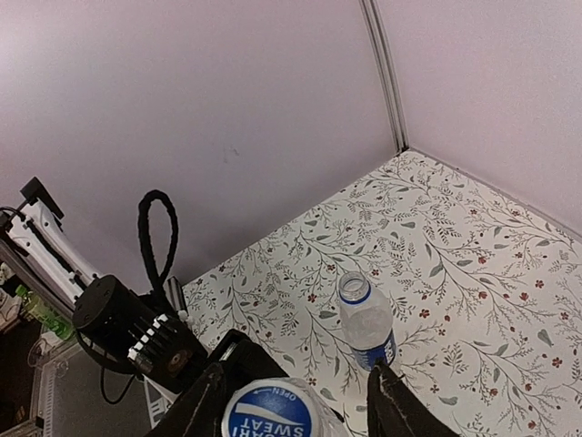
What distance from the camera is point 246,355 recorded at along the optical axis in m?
0.20

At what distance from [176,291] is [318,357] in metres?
0.39

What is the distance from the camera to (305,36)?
0.61 metres

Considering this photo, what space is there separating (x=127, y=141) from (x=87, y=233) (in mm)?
234

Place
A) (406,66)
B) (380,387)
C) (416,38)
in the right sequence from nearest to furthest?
(380,387), (416,38), (406,66)

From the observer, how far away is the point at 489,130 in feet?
1.77

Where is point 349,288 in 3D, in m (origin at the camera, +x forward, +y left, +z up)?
(0.273, -0.052, -0.064)

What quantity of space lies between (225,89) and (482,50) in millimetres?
522

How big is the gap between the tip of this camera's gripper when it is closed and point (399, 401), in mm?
38

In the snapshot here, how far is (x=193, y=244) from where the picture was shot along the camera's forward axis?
2.406 feet

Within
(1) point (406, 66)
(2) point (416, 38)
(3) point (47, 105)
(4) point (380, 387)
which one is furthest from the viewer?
(1) point (406, 66)

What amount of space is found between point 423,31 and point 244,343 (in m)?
0.68

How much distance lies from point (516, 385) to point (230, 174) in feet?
2.24

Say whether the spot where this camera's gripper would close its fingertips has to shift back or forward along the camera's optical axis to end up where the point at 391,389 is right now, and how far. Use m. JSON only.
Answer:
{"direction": "back", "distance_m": 0.021}

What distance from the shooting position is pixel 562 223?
1.480 feet

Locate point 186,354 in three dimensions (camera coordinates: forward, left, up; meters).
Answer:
(0.154, 0.059, -0.076)

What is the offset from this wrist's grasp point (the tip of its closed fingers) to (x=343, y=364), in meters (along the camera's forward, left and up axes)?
(0.349, -0.078, -0.178)

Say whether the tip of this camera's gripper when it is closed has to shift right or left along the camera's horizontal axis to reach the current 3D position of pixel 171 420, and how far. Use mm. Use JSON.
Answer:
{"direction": "left", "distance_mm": 30}

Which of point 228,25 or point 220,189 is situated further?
point 220,189

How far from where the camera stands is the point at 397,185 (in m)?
0.71

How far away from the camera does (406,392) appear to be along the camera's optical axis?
0.227 feet

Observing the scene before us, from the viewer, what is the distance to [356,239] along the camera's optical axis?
636mm

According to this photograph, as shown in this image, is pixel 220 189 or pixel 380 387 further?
pixel 220 189

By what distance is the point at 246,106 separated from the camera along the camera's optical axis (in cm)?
63.9

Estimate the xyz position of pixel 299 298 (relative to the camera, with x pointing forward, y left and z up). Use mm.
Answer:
(574, -14, -154)

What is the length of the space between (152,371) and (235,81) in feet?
1.96

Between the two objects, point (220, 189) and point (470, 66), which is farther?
point (220, 189)
